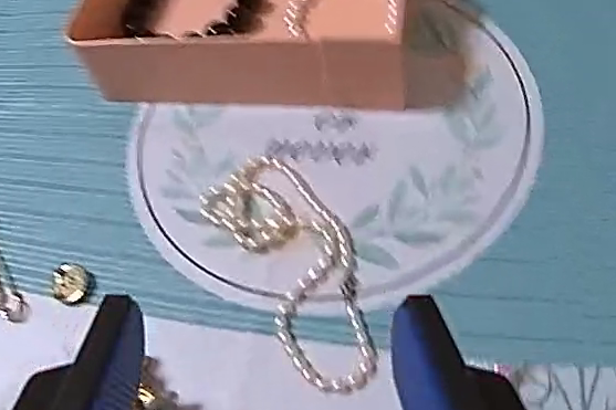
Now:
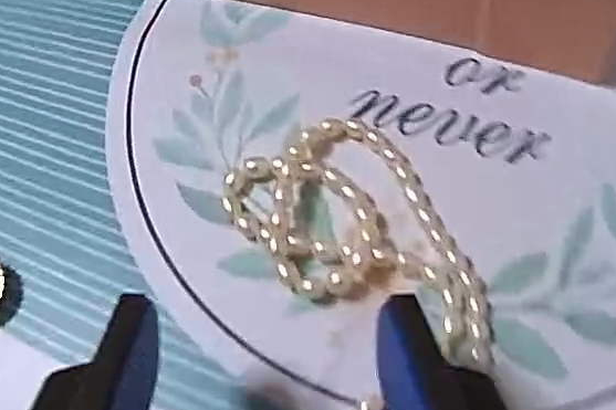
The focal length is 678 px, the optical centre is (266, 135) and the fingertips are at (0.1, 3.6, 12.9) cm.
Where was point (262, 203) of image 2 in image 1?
[223, 209]
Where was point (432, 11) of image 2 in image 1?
[301, 92]
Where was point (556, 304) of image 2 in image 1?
[389, 230]
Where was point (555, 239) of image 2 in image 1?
[384, 197]
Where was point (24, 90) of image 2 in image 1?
[73, 174]
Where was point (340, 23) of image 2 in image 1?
[252, 107]
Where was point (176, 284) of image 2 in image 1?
[183, 258]
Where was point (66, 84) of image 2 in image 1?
[100, 167]
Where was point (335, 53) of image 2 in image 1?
[252, 124]
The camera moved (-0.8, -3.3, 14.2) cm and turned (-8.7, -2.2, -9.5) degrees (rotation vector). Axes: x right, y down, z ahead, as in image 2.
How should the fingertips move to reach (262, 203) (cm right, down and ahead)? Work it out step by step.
Same point in image 1: (223, 209)
Lens distortion: small
Corrected for the turn = (223, 209) rotated by (8.7, 2.2, 9.5) degrees = (246, 100)
Shift in y = 100 − 203 = -103 px
Pixels from centre = 100 − 135 = -35 px
Depth = (focal length × move down − pixels from centre × move ahead) ÷ shift = (678 × (-3.3) − (-35) × 14.2) ÷ (-103) = (-2237.4 − (-497)) ÷ (-103) = -1740.4 ÷ (-103) = 16.9 cm
Right of the camera = (x − centre x) × depth ÷ focal length = (262 − 266) × 16.9 ÷ 678 = -0.1 cm
Down from the camera = (y − centre y) × depth ÷ focal length = (203 − 135) × 16.9 ÷ 678 = 1.7 cm
Offset = (right, down, depth) − fingertips = (-0.1, 1.7, 16.9) − (0.1, 3.6, 12.9) = (-0.2, -1.9, 4.0) cm
Between the fingers? no
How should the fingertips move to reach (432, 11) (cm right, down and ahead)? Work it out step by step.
Same point in image 1: (301, 92)
Lens distortion: small
Corrected for the turn = (301, 92) rotated by (8.7, 2.2, 9.5) degrees = (344, -4)
Shift in x = 344 − 432 = -88 px
Pixels from centre = 344 − 266 = 78 px
Depth = (focal length × move right − pixels from centre × move ahead) ÷ shift = (678 × (-0.8) − 78 × 14.2) ÷ (-88) = (-542.4 − 1107.6) ÷ (-88) = -1650 ÷ (-88) = 18.8 cm
Right of the camera ≈ 4.8 cm
Down from the camera ≈ -3.6 cm
Offset = (right, down, depth) − fingertips = (4.8, -3.6, 18.8) − (0.1, 3.6, 12.9) = (4.7, -7.2, 5.9) cm
Between the fingers? no
